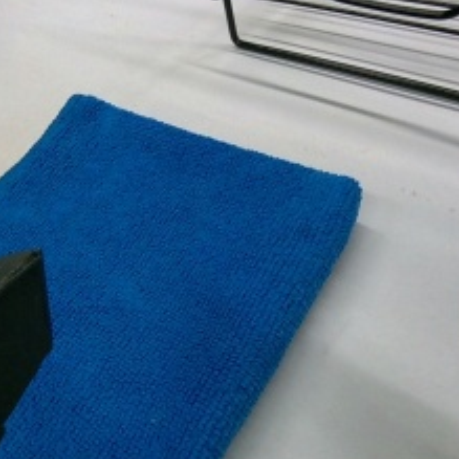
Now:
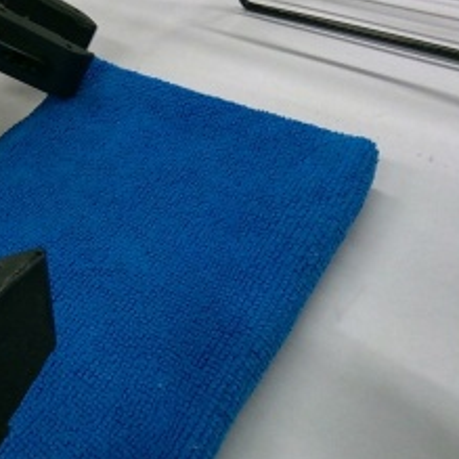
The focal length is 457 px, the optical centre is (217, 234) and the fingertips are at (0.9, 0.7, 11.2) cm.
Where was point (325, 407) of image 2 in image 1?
[314, 439]
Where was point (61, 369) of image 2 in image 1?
[60, 406]
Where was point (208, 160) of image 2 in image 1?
[200, 198]
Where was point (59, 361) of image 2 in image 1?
[58, 397]
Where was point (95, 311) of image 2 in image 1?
[92, 348]
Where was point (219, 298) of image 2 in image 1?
[209, 335]
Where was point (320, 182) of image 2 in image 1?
[305, 220]
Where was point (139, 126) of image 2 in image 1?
[134, 165]
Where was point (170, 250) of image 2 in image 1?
[164, 287]
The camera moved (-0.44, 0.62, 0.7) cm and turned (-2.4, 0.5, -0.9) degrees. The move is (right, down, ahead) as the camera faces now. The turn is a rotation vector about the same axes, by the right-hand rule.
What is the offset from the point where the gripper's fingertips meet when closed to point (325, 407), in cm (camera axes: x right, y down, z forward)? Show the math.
In image 1: (314, 439)
Lens distortion: small
Corrected for the turn = (314, 439) rotated by (2.4, -0.5, 0.9) degrees = (305, 418)
Parallax in x = 305 − 325 = -20 px
Pixels from centre = 305 − 217 = 88 px
Depth = (focal length × move right − pixels from centre × move ahead) ÷ parallax = (457 × (-0.44) − 88 × 0.7) ÷ (-20) = (-201.08 − 61.6) ÷ (-20) = -262.68 ÷ (-20) = 13.1 cm
Right of the camera = (x − centre x) × depth ÷ focal length = (325 − 217) × 13.1 ÷ 457 = 3.1 cm
Down from the camera = (y − centre y) × depth ÷ focal length = (407 − 234) × 13.1 ÷ 457 = 5.0 cm
Offset = (right, down, depth) − fingertips = (3.1, 5.0, 13.1) − (0.9, 0.7, 11.2) = (2.2, 4.3, 1.9) cm
Would closing now pinch that exact spot? no
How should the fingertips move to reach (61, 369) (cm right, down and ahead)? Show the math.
In image 1: (60, 406)
Lens distortion: small, but the shift is too small to rely on once the turn is undone
Depth by eye ≈ 12.6 cm
Right of the camera = (x − centre x) × depth ÷ focal length = (61 − 217) × 12.6 ÷ 457 = -4.3 cm
Down from the camera = (y − centre y) × depth ÷ focal length = (369 − 234) × 12.6 ÷ 457 = 3.7 cm
Offset = (right, down, depth) − fingertips = (-4.3, 3.7, 12.6) − (0.9, 0.7, 11.2) = (-5.2, 3.0, 1.4) cm
Would closing now pinch that exact spot? no
